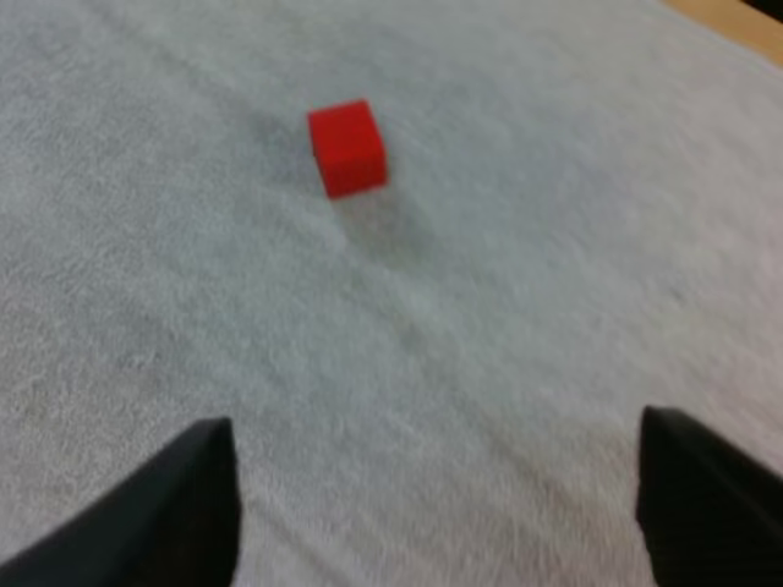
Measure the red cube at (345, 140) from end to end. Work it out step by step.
True size ≈ 5.3 cm
Edges: (335, 106), (360, 189)
Size in the image = sqrt((360 - 335)^2 + (189 - 106)^2) = 87 px
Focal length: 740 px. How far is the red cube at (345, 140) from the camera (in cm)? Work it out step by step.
Depth = focal length * true size / size in the image = 740 * 5.3 / 87 = 45.1 cm
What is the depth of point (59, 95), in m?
0.507
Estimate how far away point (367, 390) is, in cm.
43.2
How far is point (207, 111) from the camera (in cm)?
50.4
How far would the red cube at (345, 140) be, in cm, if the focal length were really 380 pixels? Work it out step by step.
Depth = focal length * true size / size in the image = 380 * 5.3 / 87 = 23.1 cm
